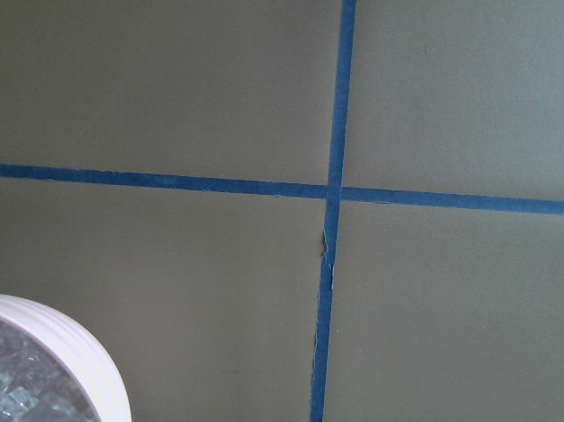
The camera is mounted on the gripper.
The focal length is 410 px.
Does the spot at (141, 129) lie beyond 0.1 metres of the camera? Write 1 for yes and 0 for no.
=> 1
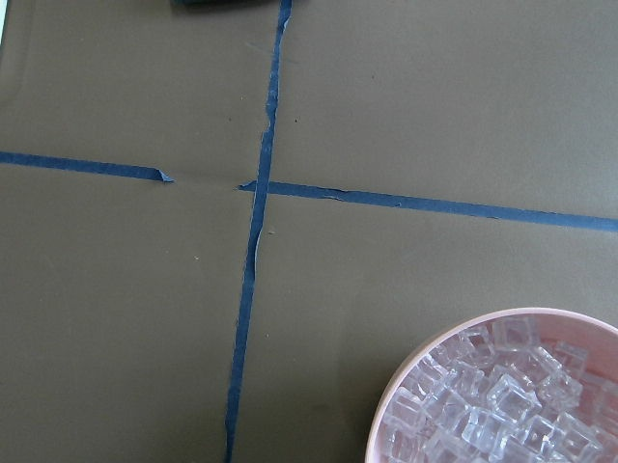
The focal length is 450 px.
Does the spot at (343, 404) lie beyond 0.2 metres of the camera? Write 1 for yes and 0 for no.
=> 1
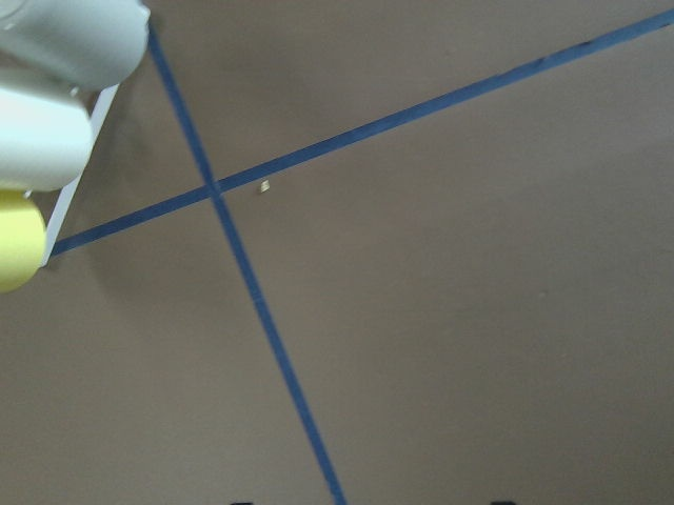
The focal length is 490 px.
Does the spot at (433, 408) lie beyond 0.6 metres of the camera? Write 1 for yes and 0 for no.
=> 0
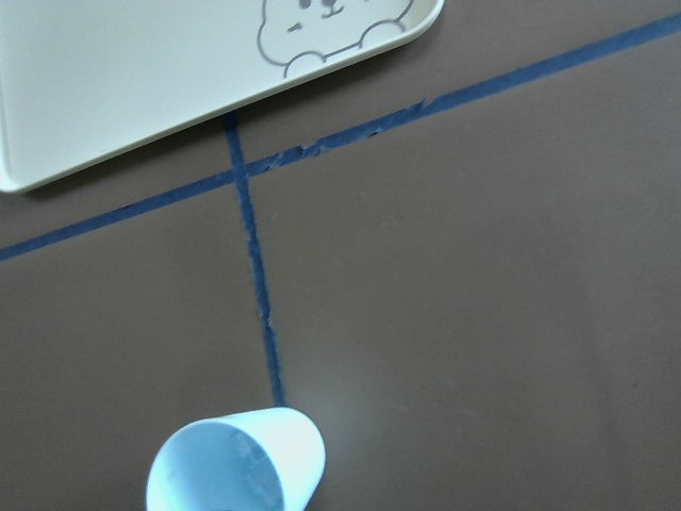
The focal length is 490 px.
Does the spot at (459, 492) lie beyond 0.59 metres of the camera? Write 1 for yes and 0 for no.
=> 0
